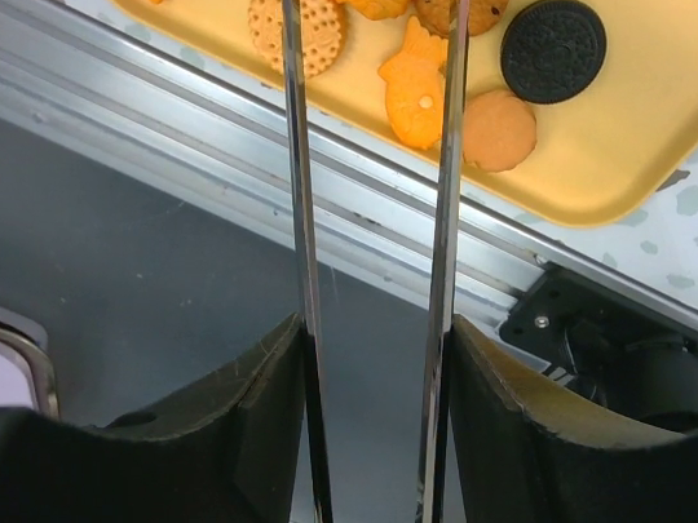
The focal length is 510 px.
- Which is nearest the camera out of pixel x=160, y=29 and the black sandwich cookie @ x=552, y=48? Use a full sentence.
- For pixel x=160, y=29 versus the black sandwich cookie @ x=552, y=48, closer to the camera is the black sandwich cookie @ x=552, y=48.
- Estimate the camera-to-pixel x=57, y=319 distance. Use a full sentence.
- Looking through the camera, pixel x=57, y=319 is about 463mm away.
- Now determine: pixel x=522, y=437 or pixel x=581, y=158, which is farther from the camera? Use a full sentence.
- In terms of distance to the camera, between pixel x=522, y=437 and pixel x=581, y=158 the larger belongs to pixel x=581, y=158.
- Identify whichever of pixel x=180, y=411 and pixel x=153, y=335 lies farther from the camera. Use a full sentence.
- Measured from the camera, the farther of pixel x=180, y=411 and pixel x=153, y=335 is pixel x=153, y=335.
